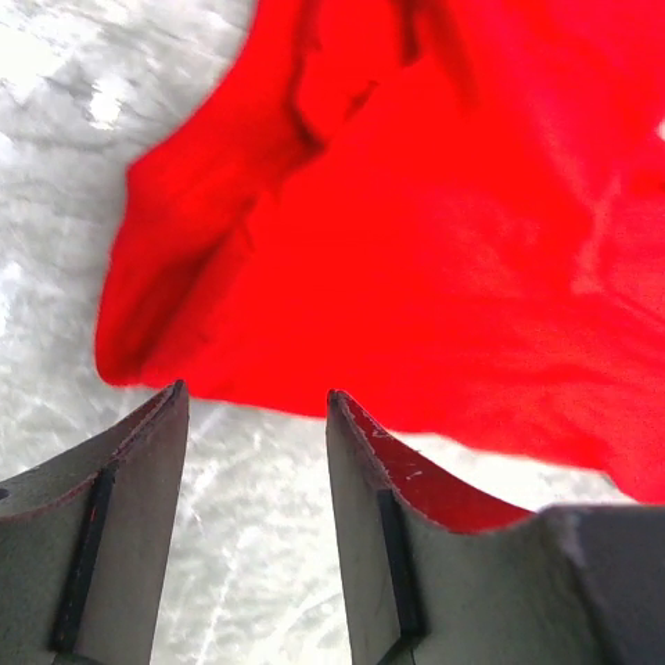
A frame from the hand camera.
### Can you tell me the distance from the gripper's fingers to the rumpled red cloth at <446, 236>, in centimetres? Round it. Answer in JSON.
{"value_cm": 14}

